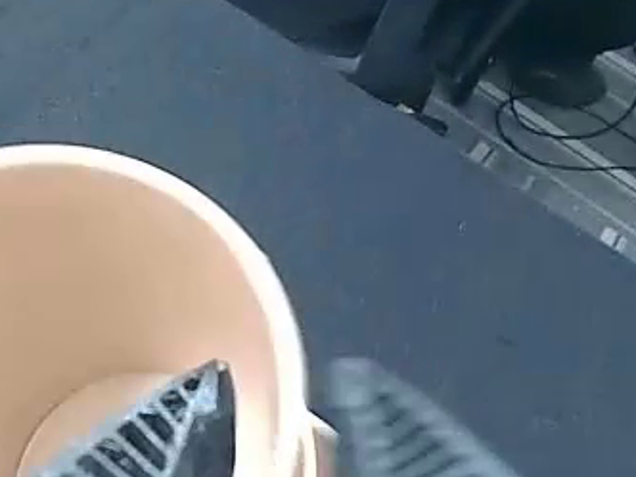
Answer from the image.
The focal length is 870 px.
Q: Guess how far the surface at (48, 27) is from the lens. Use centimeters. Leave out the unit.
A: 41.7
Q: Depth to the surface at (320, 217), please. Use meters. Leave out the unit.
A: 0.395
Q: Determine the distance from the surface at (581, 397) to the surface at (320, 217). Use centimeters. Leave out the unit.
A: 13.7
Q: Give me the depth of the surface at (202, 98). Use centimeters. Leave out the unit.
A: 41.4
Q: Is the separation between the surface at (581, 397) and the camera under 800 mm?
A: yes
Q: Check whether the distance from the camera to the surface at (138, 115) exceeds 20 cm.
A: yes
